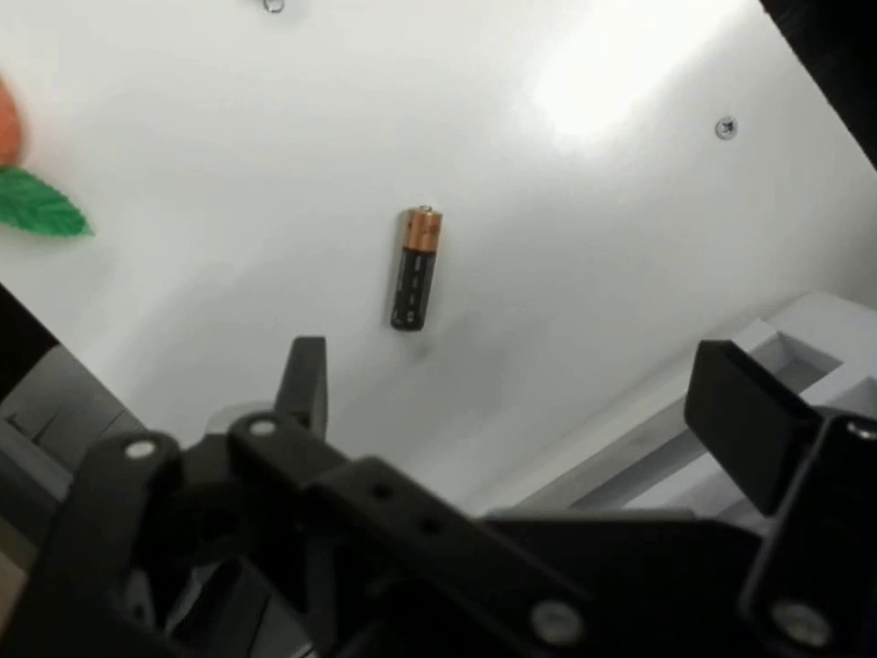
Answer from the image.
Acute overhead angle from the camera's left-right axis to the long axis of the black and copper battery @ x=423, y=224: 80 degrees
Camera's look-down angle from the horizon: 75 degrees
